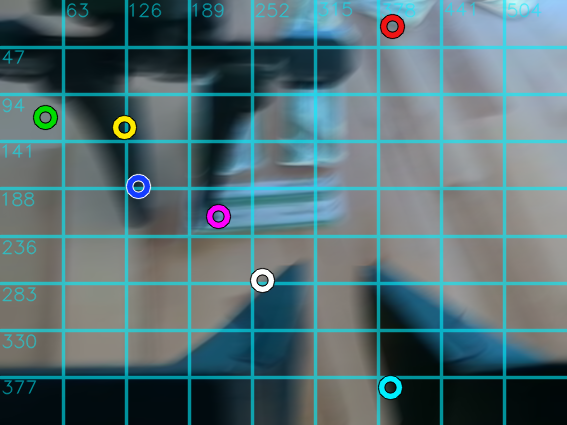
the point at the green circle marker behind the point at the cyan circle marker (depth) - 18.9 cm
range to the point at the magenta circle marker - 24.1 cm
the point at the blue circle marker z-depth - 21.8 cm
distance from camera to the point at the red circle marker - 32.4 cm
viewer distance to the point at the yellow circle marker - 20.7 cm
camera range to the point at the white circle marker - 22.4 cm
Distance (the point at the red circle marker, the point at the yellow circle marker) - 23.7 cm
